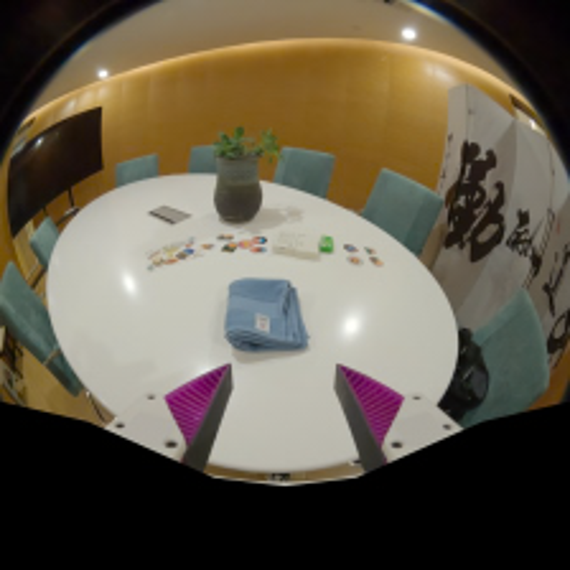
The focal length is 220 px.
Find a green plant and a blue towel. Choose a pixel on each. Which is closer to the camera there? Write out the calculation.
Green plant: at (237, 146), depth ≈ 70.8 cm
Blue towel: at (263, 314), depth ≈ 47.6 cm
Compare the depths: 47.6 < 70.8
Closer: blue towel
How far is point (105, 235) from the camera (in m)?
0.81
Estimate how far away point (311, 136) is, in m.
2.48
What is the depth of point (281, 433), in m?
0.32
